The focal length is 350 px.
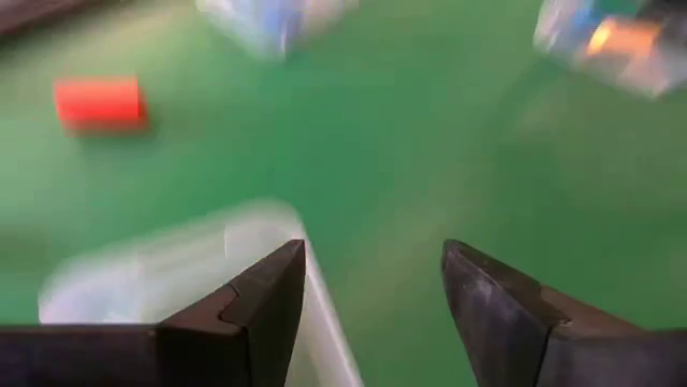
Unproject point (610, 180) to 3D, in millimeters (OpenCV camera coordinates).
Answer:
(286, -18, 372)

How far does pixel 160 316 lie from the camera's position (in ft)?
0.818

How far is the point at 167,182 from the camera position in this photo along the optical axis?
0.936 feet

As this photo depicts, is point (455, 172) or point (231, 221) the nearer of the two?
point (231, 221)

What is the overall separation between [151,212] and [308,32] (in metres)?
0.239

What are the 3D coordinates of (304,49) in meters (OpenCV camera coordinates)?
(-0.043, -0.152, 0.361)

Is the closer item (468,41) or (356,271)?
(356,271)

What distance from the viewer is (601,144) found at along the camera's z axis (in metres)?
0.390

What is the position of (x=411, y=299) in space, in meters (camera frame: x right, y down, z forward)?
(0.054, 0.084, 0.286)

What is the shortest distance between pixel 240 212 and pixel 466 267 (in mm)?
230

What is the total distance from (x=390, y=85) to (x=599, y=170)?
246mm

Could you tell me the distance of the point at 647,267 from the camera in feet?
1.115

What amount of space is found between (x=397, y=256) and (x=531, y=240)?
13.5 cm

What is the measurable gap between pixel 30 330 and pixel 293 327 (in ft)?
0.204

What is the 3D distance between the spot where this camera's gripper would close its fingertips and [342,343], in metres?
0.180

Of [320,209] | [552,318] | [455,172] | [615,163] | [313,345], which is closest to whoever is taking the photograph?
[552,318]

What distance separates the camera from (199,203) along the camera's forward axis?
284 mm

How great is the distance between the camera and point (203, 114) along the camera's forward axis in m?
0.314

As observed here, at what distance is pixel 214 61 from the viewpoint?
33.6cm

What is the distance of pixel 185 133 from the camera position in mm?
304

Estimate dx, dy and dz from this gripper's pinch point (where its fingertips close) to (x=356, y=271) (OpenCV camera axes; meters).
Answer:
(-0.001, 0.042, 0.177)

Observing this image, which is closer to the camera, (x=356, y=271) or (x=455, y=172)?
(x=356, y=271)

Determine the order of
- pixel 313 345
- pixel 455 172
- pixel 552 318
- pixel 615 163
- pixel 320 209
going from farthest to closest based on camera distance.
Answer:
pixel 615 163 > pixel 455 172 > pixel 320 209 > pixel 313 345 > pixel 552 318

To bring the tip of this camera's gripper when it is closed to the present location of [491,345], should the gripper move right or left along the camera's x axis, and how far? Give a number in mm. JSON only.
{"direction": "right", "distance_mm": 23}

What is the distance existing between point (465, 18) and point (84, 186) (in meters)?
0.440

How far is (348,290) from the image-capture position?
279 millimetres

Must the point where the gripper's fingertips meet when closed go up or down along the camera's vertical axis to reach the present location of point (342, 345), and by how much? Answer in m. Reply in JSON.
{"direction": "down", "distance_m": 0.094}
